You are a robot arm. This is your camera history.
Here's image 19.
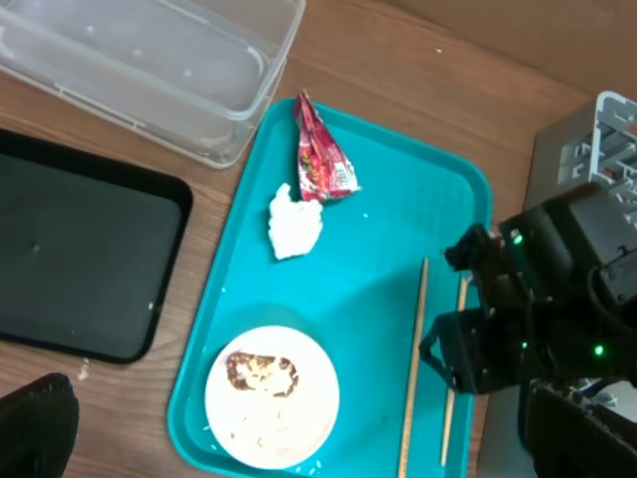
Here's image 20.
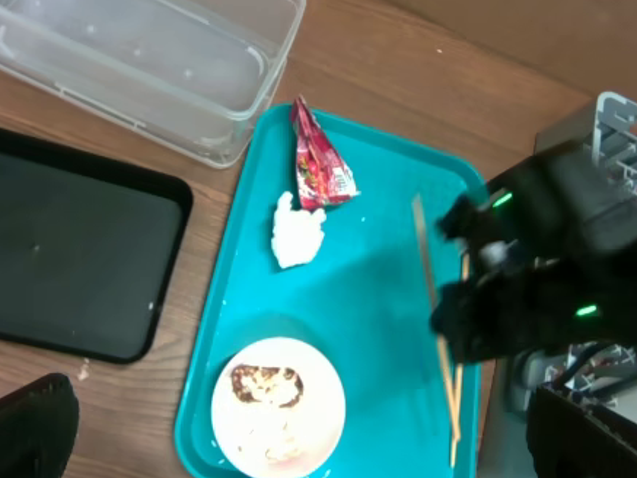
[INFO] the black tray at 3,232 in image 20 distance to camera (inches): 17.2
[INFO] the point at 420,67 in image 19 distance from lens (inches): 26.0
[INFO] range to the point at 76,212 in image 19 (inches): 18.2
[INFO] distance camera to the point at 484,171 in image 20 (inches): 25.0
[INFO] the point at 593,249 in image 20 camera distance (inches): 10.7
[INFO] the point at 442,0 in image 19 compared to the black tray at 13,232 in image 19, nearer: black tray at 13,232 in image 19
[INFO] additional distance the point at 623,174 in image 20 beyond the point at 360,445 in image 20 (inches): 8.1
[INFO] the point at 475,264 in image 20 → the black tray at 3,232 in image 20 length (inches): 16.9
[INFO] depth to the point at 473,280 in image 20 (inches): 15.1
